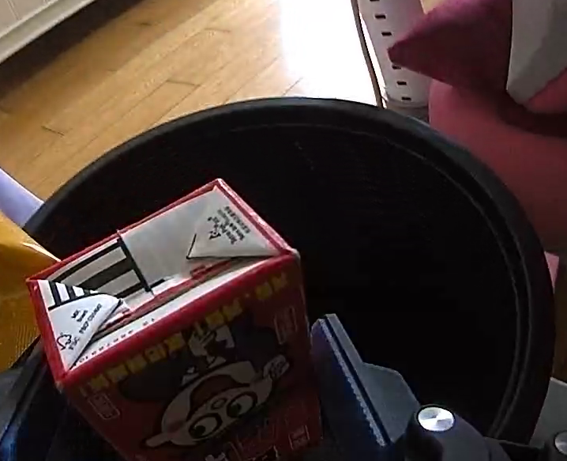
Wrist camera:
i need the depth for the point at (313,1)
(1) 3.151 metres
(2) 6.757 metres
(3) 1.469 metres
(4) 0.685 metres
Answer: 3
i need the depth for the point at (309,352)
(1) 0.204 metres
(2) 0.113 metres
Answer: 2
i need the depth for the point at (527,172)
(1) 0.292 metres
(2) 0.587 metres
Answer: 1
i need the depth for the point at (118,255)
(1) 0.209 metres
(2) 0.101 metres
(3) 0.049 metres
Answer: 2
